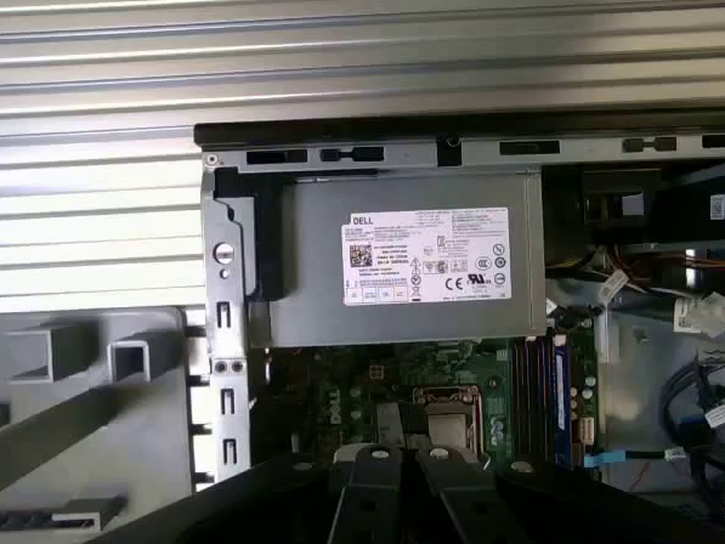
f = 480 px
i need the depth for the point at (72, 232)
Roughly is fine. 38cm
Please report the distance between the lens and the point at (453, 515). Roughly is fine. 9cm
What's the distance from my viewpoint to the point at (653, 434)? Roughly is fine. 38cm
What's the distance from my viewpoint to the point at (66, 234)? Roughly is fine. 38cm
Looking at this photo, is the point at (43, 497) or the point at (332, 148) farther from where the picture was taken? the point at (43, 497)
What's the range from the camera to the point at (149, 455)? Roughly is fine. 38cm
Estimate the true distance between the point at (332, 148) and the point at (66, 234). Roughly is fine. 28cm
